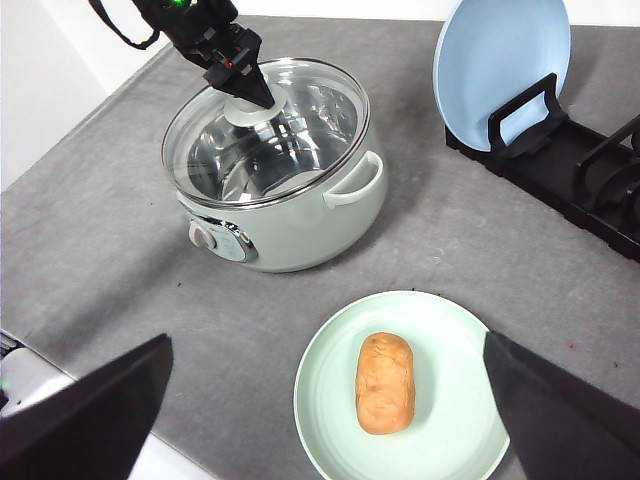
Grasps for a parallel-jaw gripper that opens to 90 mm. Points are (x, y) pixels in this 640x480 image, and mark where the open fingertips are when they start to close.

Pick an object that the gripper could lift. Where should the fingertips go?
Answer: [[347, 385], [427, 384]]

